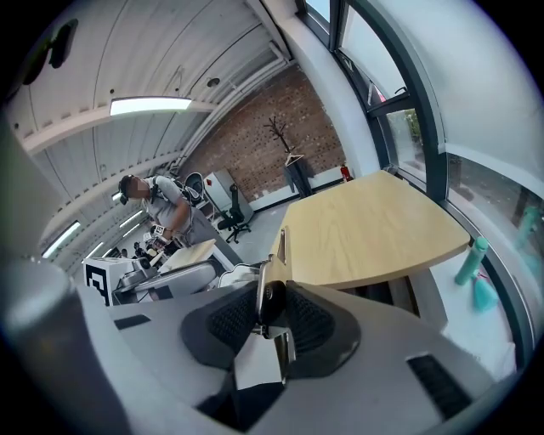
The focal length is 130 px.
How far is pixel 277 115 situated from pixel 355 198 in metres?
2.62

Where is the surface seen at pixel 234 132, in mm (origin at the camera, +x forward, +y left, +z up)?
(2614, 885, 1951)

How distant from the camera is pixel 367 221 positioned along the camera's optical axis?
36.8 cm

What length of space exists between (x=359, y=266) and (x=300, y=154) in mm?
2695

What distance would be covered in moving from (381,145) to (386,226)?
147.0 cm

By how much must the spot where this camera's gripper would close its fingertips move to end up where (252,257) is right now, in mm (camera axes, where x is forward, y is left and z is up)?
(1790, 289, -569)

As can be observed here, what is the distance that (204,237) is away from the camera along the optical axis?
1158 mm

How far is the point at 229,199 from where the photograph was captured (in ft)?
9.87

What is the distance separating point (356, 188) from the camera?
1.909ft

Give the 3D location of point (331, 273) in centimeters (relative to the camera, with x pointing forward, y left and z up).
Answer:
(29.4, -15.1, -14.5)

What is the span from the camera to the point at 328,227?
460 mm

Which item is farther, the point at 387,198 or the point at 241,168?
the point at 241,168

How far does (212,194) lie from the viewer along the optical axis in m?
3.05

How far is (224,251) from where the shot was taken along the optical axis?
133.5cm

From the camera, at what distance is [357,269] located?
0.26m

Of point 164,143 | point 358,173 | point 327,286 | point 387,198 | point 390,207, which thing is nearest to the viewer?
point 327,286

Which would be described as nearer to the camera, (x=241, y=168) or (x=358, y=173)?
(x=358, y=173)

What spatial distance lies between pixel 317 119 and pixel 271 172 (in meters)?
1.49

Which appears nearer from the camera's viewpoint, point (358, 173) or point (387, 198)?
point (387, 198)

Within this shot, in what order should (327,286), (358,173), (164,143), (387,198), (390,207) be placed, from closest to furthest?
(327,286) → (390,207) → (387,198) → (358,173) → (164,143)

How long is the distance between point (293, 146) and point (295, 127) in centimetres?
39.9

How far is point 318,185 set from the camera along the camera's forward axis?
2740mm

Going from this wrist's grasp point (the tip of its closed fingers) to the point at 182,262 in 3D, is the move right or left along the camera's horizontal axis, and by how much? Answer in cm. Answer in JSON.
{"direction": "left", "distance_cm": 76.6}

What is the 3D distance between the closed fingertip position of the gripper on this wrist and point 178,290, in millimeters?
105

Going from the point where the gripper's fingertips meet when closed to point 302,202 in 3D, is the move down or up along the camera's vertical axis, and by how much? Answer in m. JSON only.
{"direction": "up", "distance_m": 0.143}

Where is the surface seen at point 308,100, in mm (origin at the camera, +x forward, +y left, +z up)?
(1905, -678, 2211)

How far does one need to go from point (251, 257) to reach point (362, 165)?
1.99 metres
